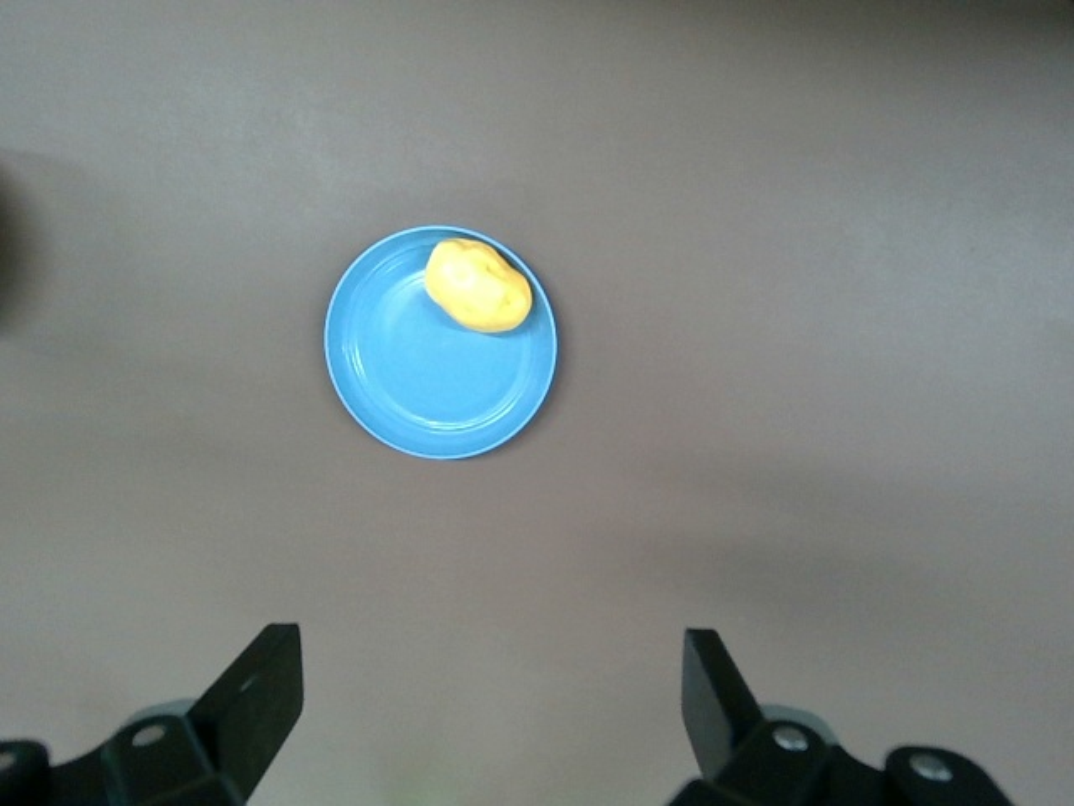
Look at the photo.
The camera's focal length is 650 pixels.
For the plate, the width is twenty centimetres.
